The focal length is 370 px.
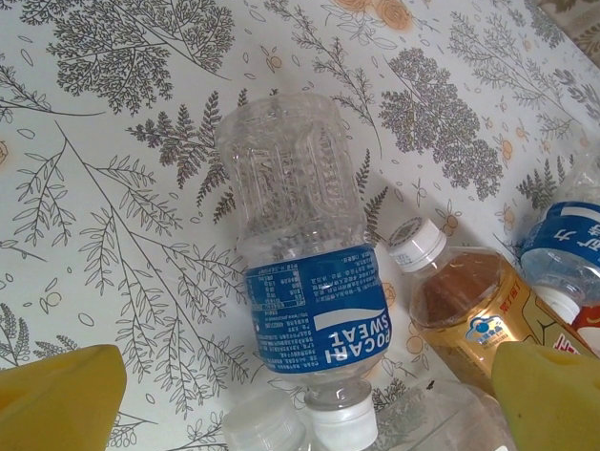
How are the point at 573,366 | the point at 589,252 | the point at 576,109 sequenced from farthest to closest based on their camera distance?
the point at 576,109 > the point at 589,252 > the point at 573,366

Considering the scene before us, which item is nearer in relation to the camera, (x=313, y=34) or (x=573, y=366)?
(x=573, y=366)

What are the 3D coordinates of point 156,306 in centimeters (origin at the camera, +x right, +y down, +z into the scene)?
(-7.0, 4.0, 18.2)

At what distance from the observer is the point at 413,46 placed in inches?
11.19

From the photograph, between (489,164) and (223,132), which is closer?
(223,132)

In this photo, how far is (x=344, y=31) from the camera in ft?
0.855

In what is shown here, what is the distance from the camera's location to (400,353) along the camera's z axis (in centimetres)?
23.1

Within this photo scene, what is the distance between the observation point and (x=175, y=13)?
214 mm

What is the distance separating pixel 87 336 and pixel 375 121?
0.212 m

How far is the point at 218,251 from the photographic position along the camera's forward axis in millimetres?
199

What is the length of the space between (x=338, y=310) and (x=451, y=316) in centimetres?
7.8

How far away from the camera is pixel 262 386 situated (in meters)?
0.195

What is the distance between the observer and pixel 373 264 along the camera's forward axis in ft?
0.548

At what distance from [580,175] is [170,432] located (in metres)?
0.330

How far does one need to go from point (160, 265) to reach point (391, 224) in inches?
5.71

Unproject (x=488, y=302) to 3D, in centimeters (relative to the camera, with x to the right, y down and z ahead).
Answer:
(9.5, 3.9, 18.5)

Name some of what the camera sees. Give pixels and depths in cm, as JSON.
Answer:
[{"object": "blue-label bottle", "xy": [302, 254], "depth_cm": 15.4}]

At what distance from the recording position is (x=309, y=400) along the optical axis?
0.172 meters
